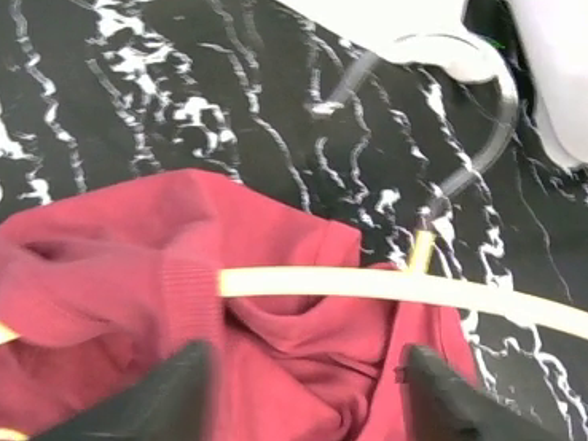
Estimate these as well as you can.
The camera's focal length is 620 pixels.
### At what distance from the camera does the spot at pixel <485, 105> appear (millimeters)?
approximately 512 mm

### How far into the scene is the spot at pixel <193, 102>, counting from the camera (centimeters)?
approximately 44.5 cm

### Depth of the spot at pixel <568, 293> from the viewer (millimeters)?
approximately 468 mm

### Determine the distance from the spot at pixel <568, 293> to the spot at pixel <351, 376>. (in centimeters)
approximately 19.8 cm

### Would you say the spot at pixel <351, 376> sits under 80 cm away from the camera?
yep

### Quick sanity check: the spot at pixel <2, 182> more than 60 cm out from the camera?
nope

